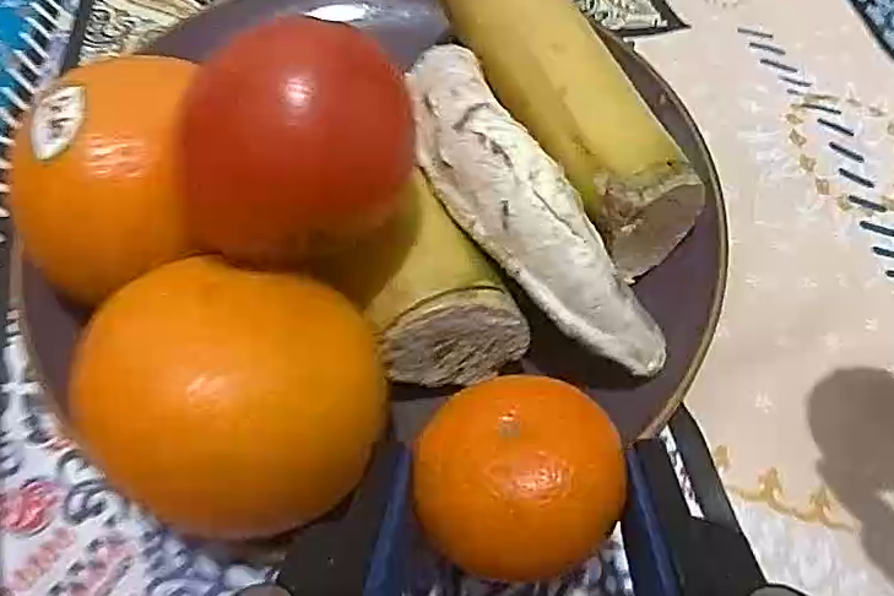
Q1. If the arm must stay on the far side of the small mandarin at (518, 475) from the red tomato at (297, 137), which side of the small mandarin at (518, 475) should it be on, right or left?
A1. right

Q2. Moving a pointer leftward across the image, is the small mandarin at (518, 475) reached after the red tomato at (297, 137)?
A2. no

